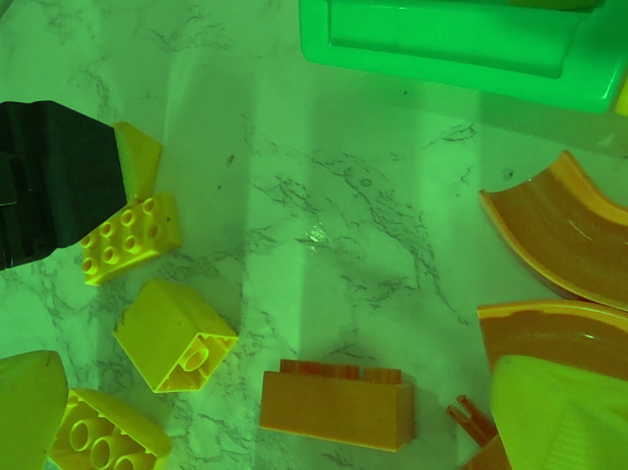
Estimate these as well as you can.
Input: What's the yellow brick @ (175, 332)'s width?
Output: around 49 millimetres
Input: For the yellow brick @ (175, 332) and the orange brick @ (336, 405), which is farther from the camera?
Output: the yellow brick
